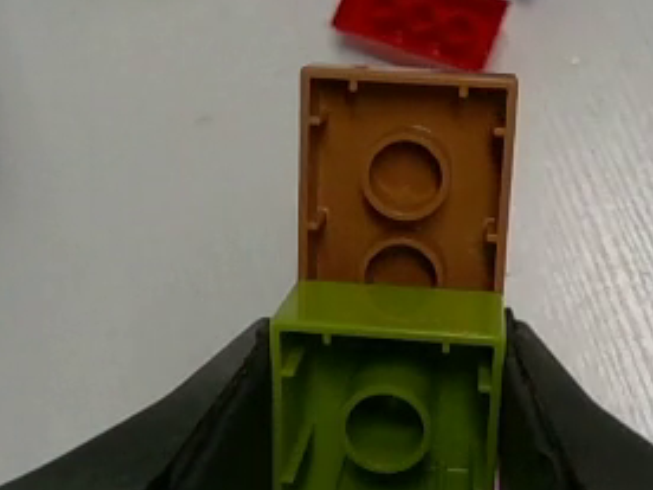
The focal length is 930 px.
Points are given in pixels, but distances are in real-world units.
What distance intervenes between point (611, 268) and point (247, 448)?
10.20 inches

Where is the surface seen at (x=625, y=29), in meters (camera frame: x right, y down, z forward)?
(0.120, -0.086, 0.359)

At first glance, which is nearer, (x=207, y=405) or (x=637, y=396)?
(x=207, y=405)

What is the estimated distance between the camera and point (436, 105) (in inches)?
5.65

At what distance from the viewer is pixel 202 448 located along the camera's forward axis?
9.5 cm

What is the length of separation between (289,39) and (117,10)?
7.8 centimetres

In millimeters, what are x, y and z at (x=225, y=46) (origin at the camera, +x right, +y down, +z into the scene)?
(-41, -83, 395)

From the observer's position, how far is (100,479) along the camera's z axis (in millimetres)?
86

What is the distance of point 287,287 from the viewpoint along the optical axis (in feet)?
1.209

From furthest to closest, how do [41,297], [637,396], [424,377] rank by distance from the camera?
[41,297]
[637,396]
[424,377]

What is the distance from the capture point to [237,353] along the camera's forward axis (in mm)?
129

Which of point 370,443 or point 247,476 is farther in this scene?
point 370,443

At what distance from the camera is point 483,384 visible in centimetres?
12.9

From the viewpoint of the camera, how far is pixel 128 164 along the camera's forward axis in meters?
0.394

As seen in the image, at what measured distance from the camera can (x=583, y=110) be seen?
356 mm

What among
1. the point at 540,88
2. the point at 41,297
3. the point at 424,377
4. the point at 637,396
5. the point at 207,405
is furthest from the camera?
the point at 41,297

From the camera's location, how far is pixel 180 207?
38.5 cm

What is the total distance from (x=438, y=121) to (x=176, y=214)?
25.3 centimetres

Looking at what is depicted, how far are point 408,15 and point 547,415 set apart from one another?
279 mm

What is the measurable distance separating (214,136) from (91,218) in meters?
0.061

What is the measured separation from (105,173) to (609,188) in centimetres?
20.5

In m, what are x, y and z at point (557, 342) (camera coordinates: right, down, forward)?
(0.087, 0.036, 0.342)

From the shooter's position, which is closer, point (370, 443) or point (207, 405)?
point (207, 405)
